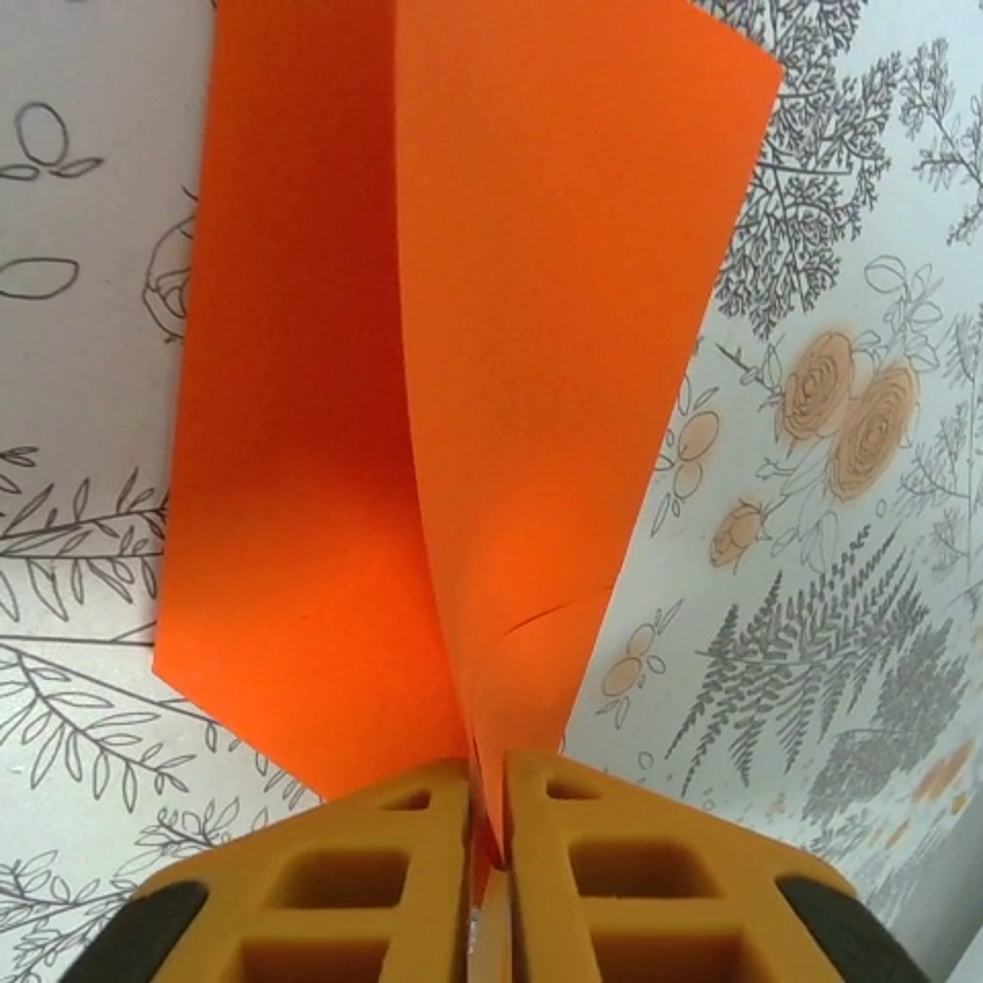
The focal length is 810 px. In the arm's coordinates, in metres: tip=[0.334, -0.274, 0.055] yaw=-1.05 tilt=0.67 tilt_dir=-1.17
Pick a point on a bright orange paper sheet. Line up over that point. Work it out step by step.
Bright orange paper sheet: pixel (469, 203)
Going straight down, the gripper lands at: (335, 635)
Offset right in the picture: about 0.028 m
Offset up in the picture: about 0.058 m
Picture right, in the arm's axes = (cos(yaw), sin(yaw)) = (cos(-1.05), sin(-1.05)) = (0.498, -0.867)
Picture up, in the arm's axes = (-sin(yaw), cos(yaw)) = (0.867, 0.498)
Move = offset right * picture right + offset up * picture up = 0.028 * (0.498, -0.867) + 0.058 * (0.867, 0.498) = (0.064, 0.005) m
New position = tip + move = (0.334, -0.274) + (0.064, 0.005) = (0.398, -0.269) m
Distance to move = sqrt(0.064^2 + 0.005^2) = 0.064 m
Lined up before the move (within 0.02 m)? 0.064 >= 0.02, so no
